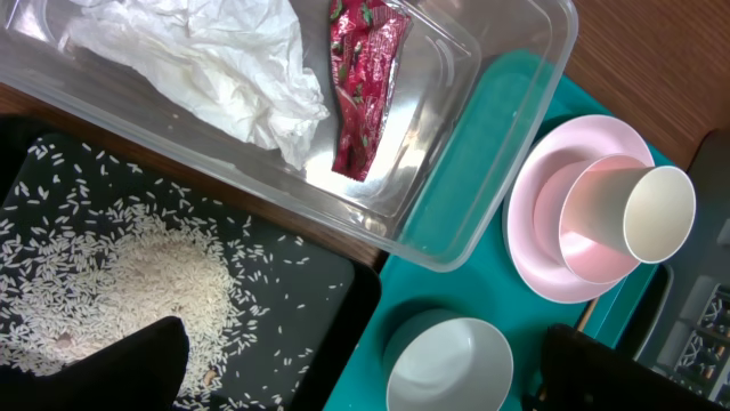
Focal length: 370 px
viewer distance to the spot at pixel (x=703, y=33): 397 mm.
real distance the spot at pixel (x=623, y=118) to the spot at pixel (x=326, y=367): 389 mm.
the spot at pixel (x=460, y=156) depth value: 306 mm.
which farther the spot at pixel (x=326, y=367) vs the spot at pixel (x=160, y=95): The spot at pixel (x=326, y=367).
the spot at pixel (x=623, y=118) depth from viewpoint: 384 mm.
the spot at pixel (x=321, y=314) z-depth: 321 mm.
